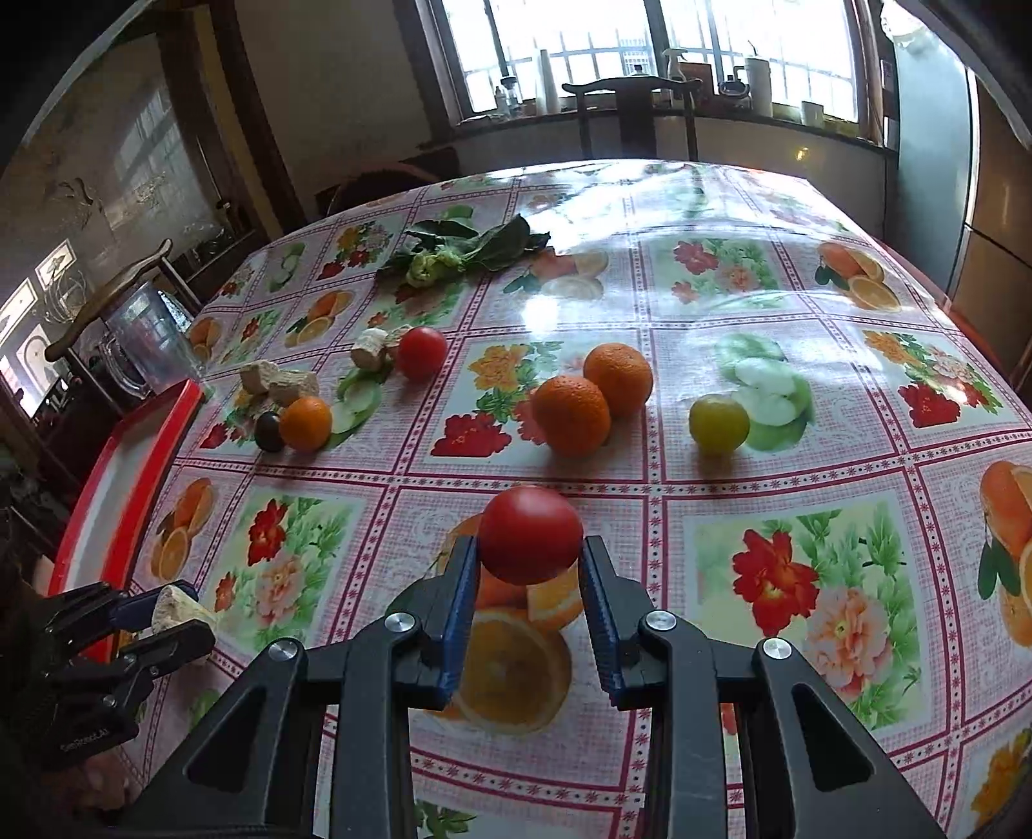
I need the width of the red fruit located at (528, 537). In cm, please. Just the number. 3.1
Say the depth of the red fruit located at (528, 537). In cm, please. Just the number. 11.0
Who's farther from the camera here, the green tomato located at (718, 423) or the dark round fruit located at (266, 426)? dark round fruit
